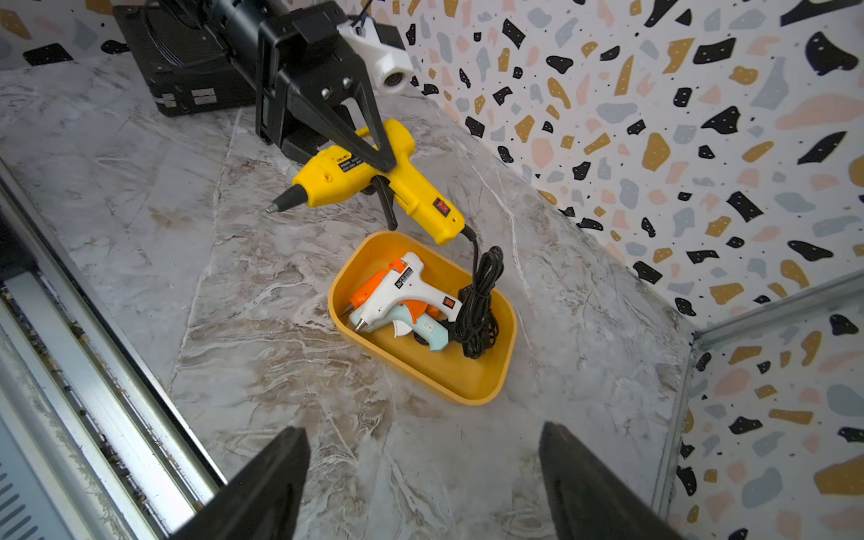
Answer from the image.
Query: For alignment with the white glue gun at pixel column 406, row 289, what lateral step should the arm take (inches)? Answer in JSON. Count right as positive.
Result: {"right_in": -1.1}
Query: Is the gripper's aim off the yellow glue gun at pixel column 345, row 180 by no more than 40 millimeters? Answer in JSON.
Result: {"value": false}
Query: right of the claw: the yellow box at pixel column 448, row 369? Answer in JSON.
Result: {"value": true}
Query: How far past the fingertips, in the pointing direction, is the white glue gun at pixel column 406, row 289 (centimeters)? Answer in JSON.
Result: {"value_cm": 27.1}
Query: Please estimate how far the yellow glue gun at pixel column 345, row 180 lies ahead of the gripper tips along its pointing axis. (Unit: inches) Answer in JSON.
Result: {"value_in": 6.4}
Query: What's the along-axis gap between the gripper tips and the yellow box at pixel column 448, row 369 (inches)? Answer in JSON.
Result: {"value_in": 10.3}
